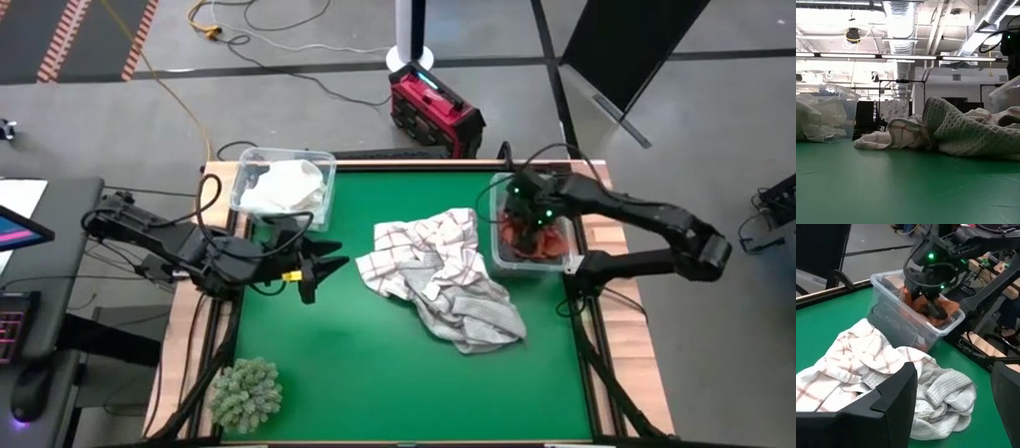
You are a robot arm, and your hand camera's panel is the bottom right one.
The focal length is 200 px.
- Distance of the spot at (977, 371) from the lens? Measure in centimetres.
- Around 68cm.
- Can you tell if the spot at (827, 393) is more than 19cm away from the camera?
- Yes.
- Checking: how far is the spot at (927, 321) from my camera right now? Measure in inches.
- Around 20in.
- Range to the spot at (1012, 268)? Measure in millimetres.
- Around 582mm.
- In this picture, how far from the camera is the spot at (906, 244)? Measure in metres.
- Around 4.10m.
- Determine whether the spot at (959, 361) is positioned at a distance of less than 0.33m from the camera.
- No.
